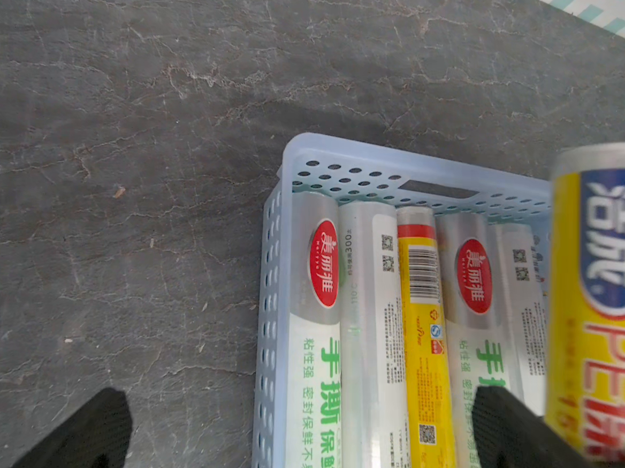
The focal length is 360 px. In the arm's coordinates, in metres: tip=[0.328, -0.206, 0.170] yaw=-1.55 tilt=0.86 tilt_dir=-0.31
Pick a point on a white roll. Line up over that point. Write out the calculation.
White roll: pixel (320, 341)
Spot straight below the gripper: (209, 368)
Error right in the picture ≈ 0.056 m
Error up in the picture ≈ 0.016 m
Picture right, in the arm's axes = (cos(yaw), sin(yaw)) = (cos(-1.55), sin(-1.55)) = (0.021, -1.000)
Picture up, in the arm's axes = (-sin(yaw), cos(yaw)) = (1.000, 0.021)
Move = error right · picture right + error up · picture up = 0.056 · (0.021, -1.000) + 0.016 · (1.000, 0.021) = (0.017, -0.056) m
Target = tip + move = (0.328, -0.206) + (0.017, -0.056) = (0.345, -0.262) m
Distance to move = √(0.017² + (-0.056)²) = 0.059 m
Already lined up (within 0.02 m)? 0.059 ≥ 0.02, so no
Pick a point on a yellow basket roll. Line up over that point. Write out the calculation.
Yellow basket roll: pixel (424, 341)
Spot straight below the gripper: (209, 368)
Error right in the picture ≈ 0.139 m
Error up in the picture ≈ 0.015 m
Picture right, in the arm's axes = (cos(yaw), sin(yaw)) = (cos(-1.55), sin(-1.55)) = (0.021, -1.000)
Picture up, in the arm's axes = (-sin(yaw), cos(yaw)) = (1.000, 0.021)
Move = error right · picture right + error up · picture up = 0.139 · (0.021, -1.000) + 0.015 · (1.000, 0.021) = (0.018, -0.139) m
Target = tip + move = (0.328, -0.206) + (0.018, -0.139) = (0.346, -0.345) m
Distance to move = √(0.018² + (-0.139)²) = 0.140 m
Already lined up (within 0.02 m)? 0.140 ≥ 0.02, so no
